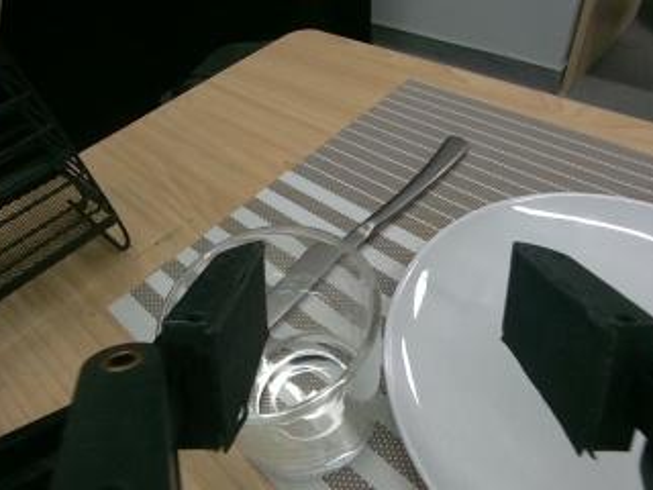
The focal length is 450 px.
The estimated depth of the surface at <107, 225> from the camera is 26.7 centimetres.
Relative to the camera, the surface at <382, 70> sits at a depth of 40.5 centimetres.
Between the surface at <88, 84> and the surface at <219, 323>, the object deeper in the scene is the surface at <88, 84>.
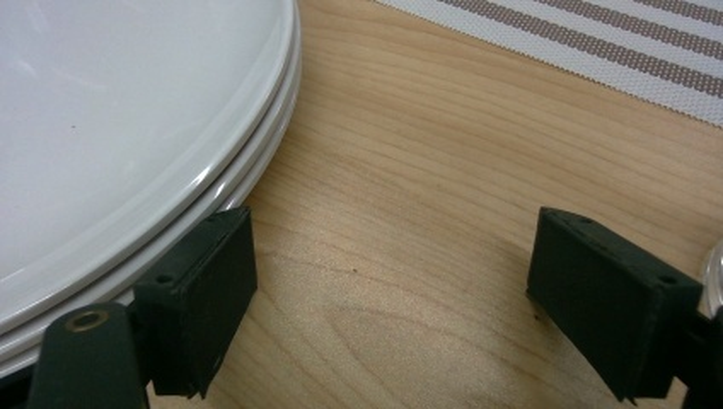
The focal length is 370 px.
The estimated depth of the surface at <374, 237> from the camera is 10.9 centimetres.
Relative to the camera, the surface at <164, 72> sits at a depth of 13.8 centimetres.
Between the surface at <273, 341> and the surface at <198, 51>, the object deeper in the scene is the surface at <198, 51>.
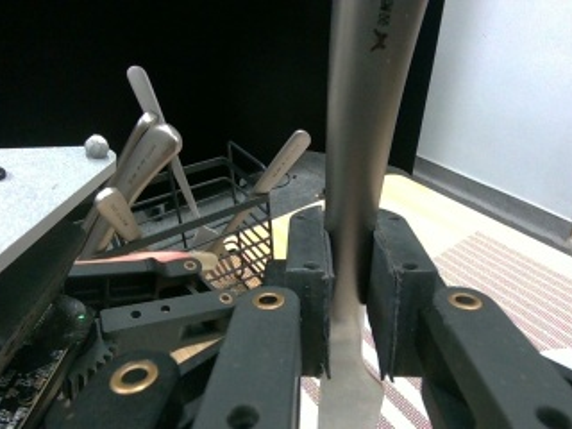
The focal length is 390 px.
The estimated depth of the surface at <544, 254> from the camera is 40.4 centimetres.
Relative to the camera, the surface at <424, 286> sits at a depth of 7.5 centimetres.
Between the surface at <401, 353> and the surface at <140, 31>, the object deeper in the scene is the surface at <140, 31>.
